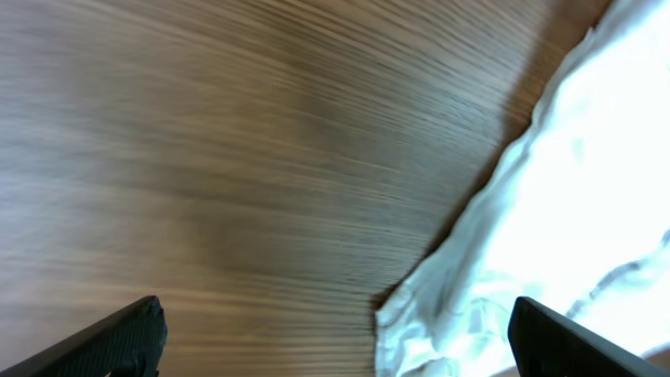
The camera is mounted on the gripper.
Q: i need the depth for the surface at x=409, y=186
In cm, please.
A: 19.0 cm.
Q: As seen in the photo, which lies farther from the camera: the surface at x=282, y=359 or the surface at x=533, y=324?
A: The surface at x=282, y=359.
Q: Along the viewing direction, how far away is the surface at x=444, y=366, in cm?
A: 26.9 cm.
